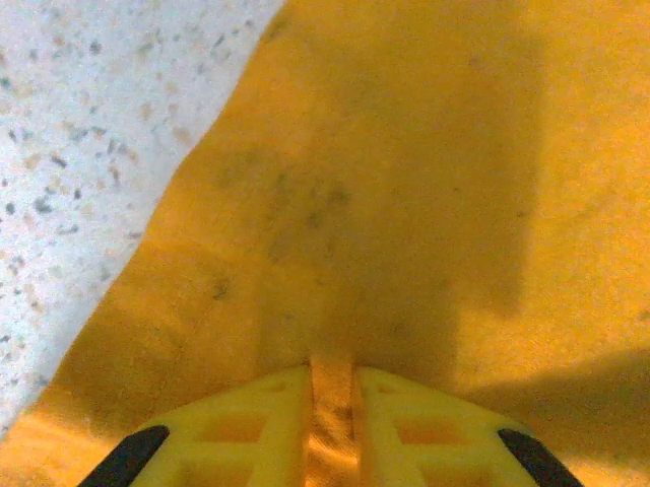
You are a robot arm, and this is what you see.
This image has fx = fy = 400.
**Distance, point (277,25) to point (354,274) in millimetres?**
Roughly 50 mm.

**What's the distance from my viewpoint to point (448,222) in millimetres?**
Roughly 79 mm.

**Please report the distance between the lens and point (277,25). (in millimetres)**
Roughly 73 mm.

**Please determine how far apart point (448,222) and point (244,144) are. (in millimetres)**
Roughly 43 mm.

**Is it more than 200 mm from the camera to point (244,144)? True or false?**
False.

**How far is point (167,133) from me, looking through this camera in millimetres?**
Roughly 81 mm.

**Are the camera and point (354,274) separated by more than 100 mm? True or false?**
False.

